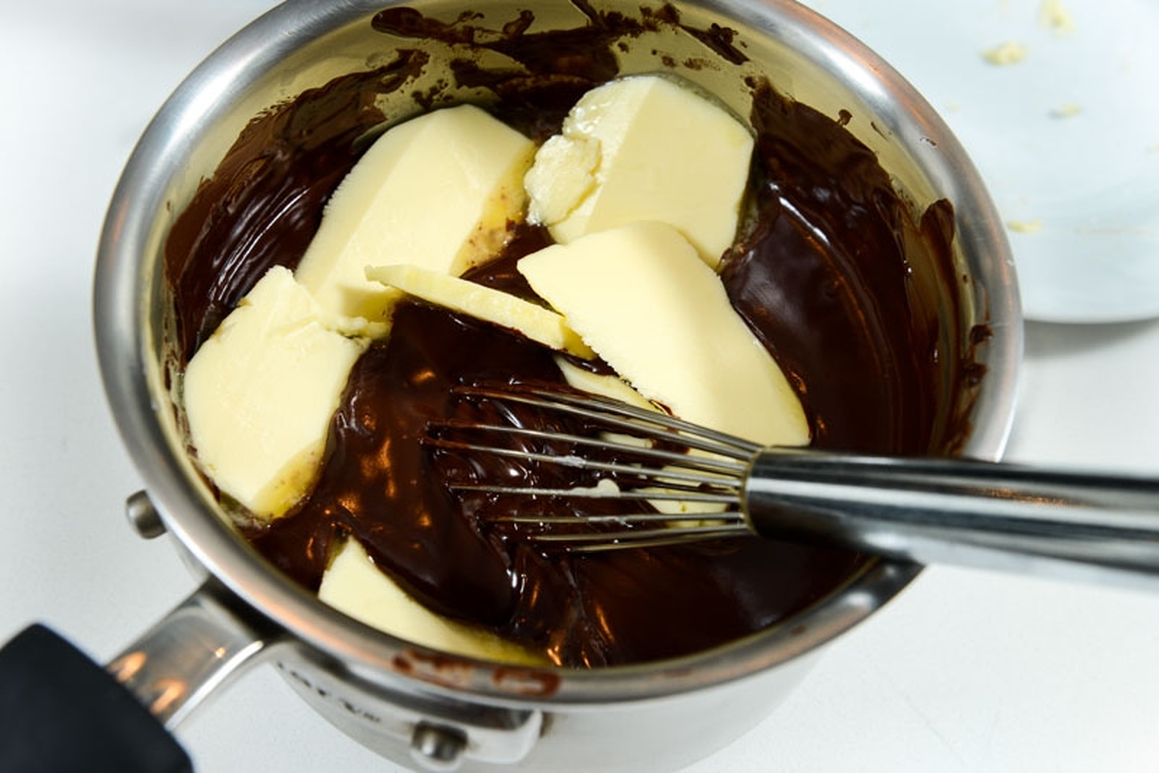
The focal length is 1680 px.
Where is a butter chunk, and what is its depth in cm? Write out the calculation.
Pixel: (670, 330)
Edge pixels: (551, 246), (809, 440)
Size in the image = √((809 − 551)² + (440 − 246)²) = 323 px
Real size ≈ 5.6 cm
Distance from the camera = focal length × real size / size in the image = 1680 × 5.6 / 323 = 29.1 cm
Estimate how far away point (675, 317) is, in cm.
29.3
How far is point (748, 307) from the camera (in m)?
0.31
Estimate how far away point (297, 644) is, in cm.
23.4
